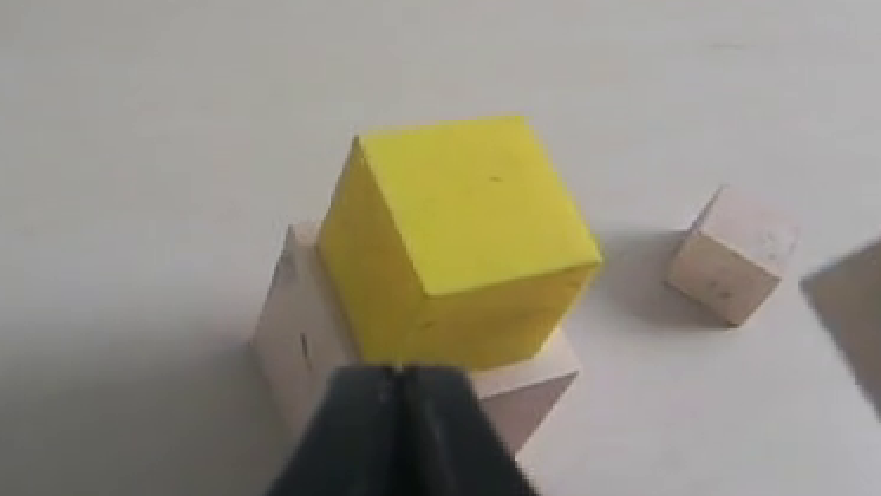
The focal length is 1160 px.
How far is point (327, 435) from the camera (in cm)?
9.8
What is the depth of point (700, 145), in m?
0.60
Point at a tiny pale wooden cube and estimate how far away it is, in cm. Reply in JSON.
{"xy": [728, 265], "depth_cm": 51.1}
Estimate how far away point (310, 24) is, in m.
0.59
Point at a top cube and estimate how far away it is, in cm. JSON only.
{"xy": [457, 244], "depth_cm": 33.8}
